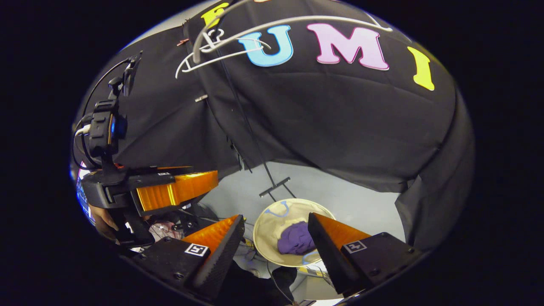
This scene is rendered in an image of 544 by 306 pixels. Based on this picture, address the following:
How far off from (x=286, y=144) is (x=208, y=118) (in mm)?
723

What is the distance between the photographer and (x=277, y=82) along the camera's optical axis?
0.675 metres

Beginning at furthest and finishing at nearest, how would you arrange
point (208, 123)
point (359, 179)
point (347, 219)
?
point (208, 123)
point (359, 179)
point (347, 219)

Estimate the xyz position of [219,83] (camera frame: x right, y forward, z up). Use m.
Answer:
(-0.394, 0.828, 0.617)

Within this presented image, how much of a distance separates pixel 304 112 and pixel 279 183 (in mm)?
623

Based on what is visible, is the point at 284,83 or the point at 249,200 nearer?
the point at 284,83

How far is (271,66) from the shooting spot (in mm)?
599

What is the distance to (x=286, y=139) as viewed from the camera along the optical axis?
39.39 inches

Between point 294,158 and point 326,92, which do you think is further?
point 294,158

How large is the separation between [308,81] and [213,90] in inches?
29.08

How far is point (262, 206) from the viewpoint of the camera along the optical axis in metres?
1.016

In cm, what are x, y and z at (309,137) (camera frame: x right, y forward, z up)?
(24.8, 89.0, 14.7)

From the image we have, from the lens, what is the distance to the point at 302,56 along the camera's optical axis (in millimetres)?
485

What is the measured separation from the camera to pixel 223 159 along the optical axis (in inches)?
52.85

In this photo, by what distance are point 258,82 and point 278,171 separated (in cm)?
85.1

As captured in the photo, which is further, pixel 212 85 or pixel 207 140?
pixel 207 140

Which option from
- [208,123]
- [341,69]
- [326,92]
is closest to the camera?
[341,69]

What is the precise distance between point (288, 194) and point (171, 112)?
1209 millimetres

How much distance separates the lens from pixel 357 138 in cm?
71.1

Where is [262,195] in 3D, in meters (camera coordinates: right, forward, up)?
(-0.082, 1.050, -0.360)

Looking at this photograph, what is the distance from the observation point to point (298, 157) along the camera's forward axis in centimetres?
113.1

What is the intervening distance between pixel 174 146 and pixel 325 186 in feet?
4.338

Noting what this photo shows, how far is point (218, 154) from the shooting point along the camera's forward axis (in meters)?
1.285
